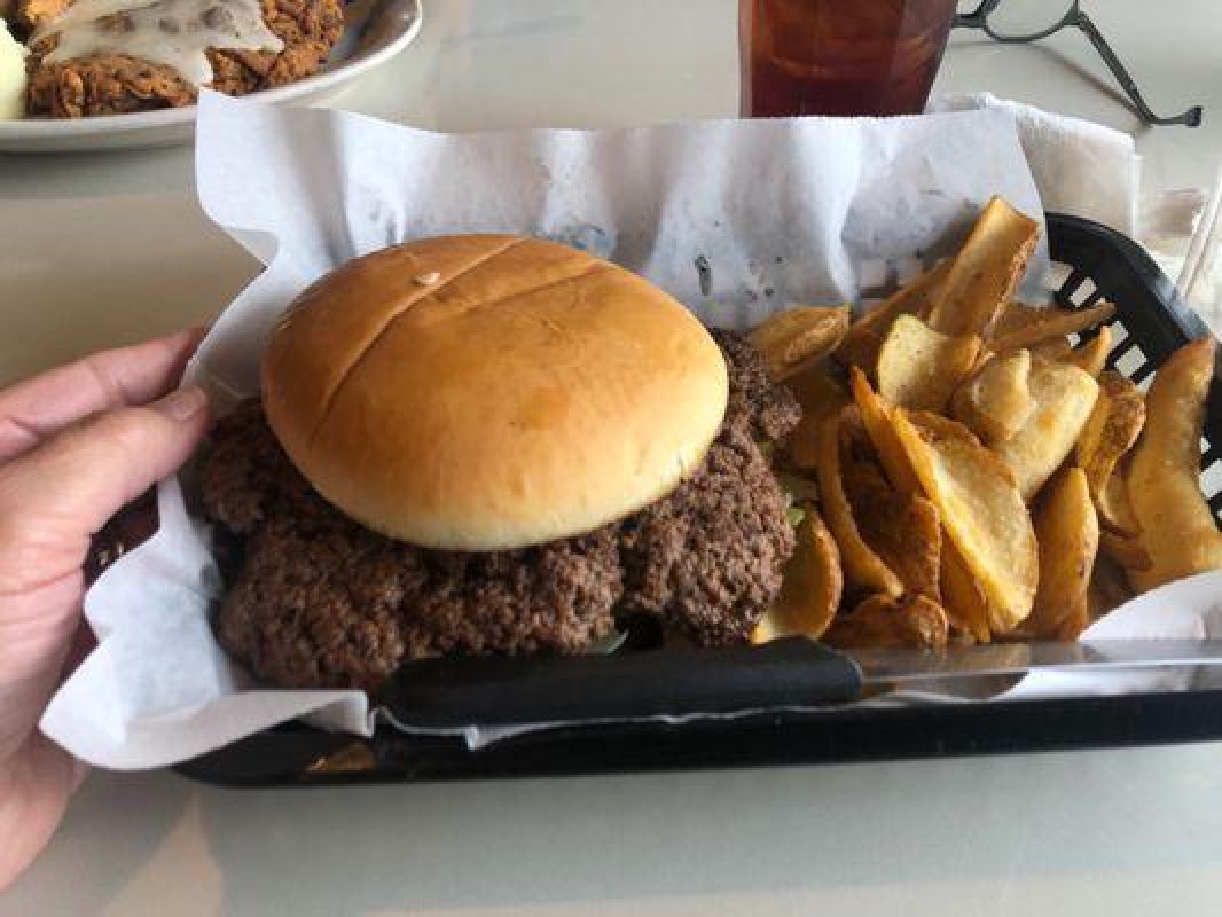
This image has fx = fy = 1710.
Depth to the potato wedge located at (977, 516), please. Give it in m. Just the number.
0.469
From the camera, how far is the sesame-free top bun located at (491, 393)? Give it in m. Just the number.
0.429
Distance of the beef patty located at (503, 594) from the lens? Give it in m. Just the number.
0.423
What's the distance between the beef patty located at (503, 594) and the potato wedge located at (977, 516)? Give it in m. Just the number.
0.136
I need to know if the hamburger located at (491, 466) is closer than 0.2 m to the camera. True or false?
False
